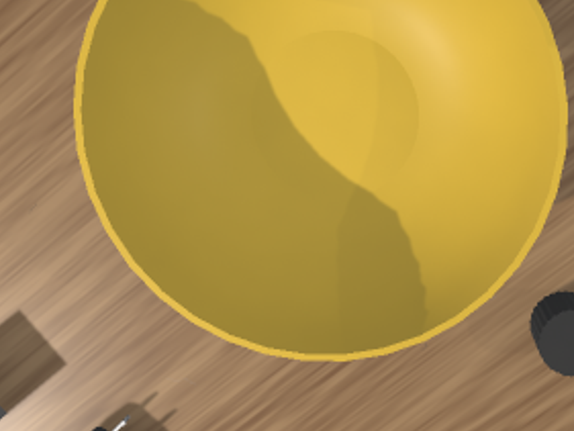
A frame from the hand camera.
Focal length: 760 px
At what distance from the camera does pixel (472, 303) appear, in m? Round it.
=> It's roughly 0.30 meters from the lens.
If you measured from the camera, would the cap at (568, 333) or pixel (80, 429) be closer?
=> That would be the cap at (568, 333).
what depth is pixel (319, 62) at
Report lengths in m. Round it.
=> 0.35 meters or so.
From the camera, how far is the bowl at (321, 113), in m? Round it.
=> The depth is 0.35 meters.
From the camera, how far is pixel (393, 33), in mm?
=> Around 339 millimeters.
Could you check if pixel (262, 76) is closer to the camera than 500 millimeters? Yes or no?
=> Yes.
